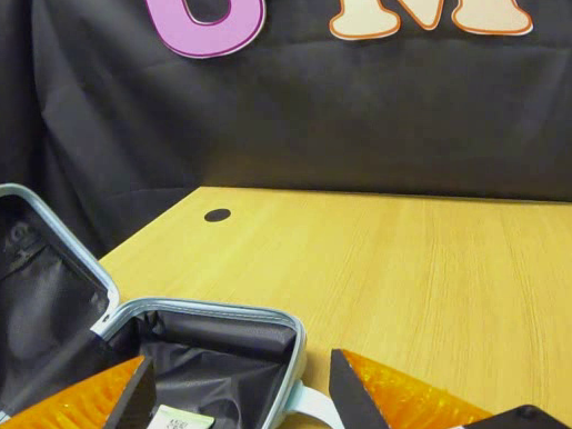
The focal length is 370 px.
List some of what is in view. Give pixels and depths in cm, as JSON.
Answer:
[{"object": "wooden table", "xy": [469, 301], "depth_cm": 42.4}, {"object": "open suitcase", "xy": [192, 333], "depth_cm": 37.9}]

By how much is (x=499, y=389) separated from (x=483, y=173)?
1.589 ft

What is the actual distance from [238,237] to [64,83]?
2.169 feet

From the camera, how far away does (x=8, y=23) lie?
582mm

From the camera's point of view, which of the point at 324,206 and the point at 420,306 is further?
the point at 324,206

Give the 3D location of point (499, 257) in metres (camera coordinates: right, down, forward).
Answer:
(0.346, 0.077, 0.494)

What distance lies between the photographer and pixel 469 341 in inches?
14.31

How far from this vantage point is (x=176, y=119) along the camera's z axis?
29.92 inches

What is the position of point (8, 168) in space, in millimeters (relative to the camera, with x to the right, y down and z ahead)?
(-692, -132, 686)

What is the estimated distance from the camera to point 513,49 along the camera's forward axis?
48.6 centimetres

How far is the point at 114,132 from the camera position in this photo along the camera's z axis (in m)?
0.822

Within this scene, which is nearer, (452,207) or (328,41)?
(328,41)

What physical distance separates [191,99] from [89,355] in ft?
2.023

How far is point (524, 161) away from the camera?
58.9 cm

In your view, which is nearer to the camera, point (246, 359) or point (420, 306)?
point (246, 359)

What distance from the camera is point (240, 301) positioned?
1.582 ft

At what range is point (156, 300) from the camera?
15.21 inches

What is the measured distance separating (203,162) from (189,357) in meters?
0.549
